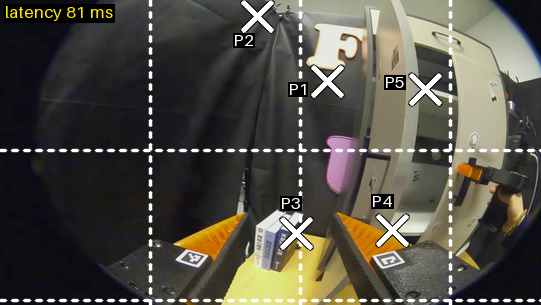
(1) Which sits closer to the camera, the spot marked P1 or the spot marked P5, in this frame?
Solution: spot marked P5
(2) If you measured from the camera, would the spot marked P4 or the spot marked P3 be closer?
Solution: spot marked P4
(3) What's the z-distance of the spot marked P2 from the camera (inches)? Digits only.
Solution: 20.5
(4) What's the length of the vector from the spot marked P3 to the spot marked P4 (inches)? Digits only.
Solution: 13.3
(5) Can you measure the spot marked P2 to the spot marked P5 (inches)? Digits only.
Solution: 27.6
